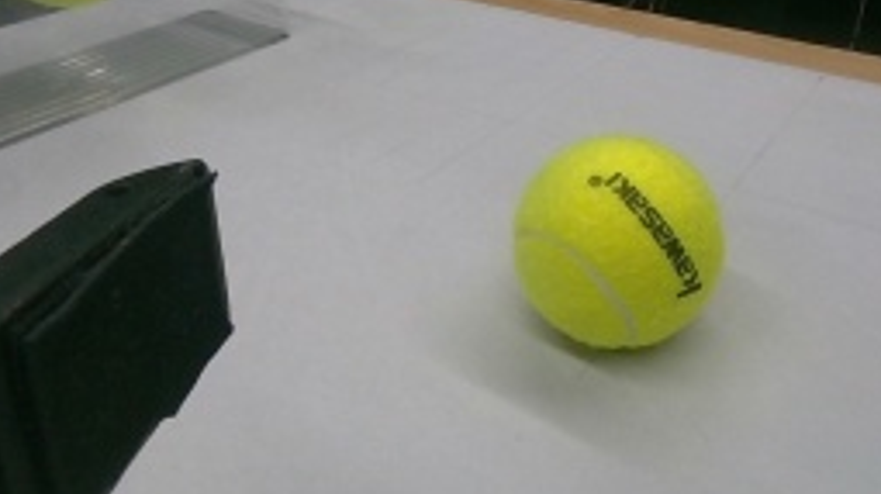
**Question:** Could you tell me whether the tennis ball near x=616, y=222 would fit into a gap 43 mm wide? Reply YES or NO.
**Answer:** NO.

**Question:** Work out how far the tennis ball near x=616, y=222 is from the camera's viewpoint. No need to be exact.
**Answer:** 21 cm.

